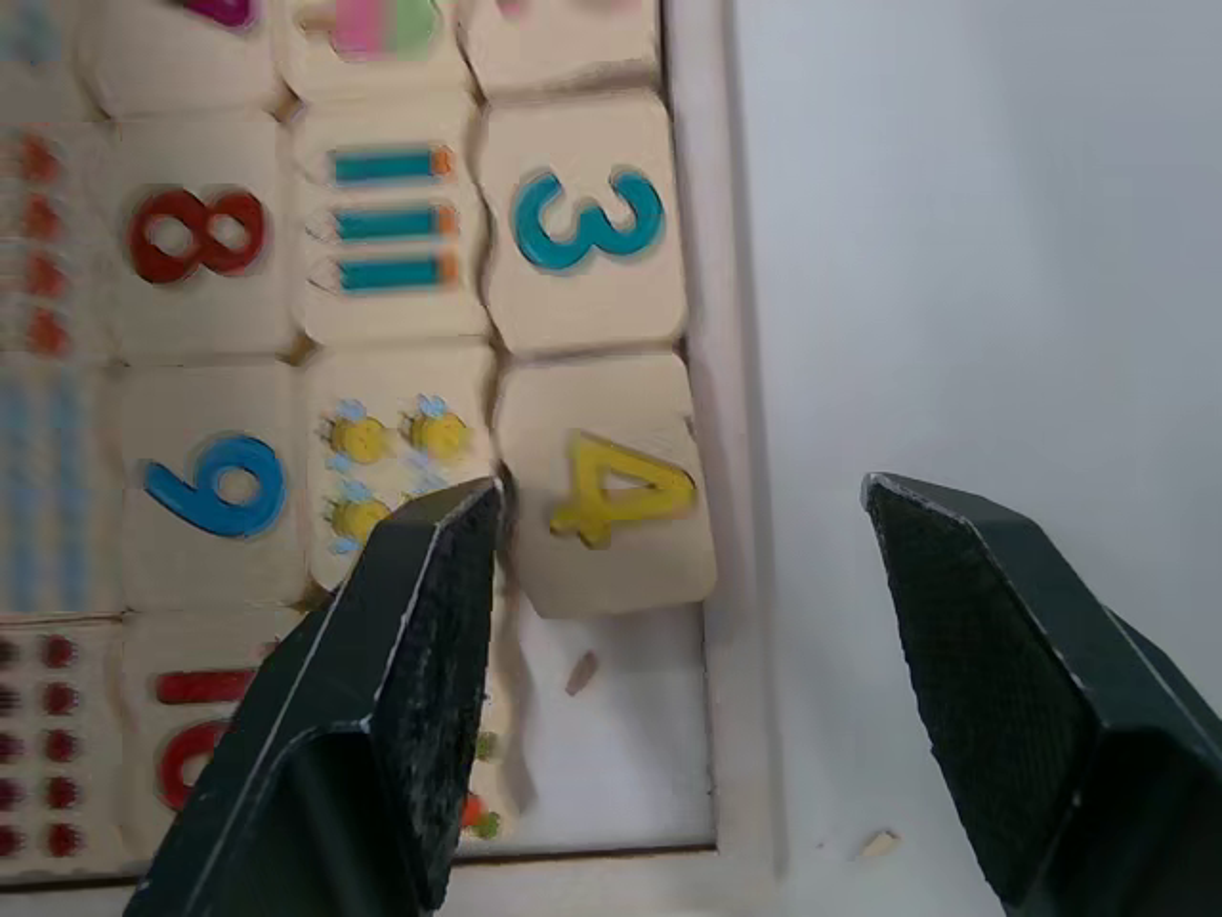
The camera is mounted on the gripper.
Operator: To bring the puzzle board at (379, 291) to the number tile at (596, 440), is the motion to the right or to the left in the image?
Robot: Right
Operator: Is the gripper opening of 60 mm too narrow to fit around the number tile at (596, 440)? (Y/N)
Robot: N
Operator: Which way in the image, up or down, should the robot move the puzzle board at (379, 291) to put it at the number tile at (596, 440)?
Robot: Down
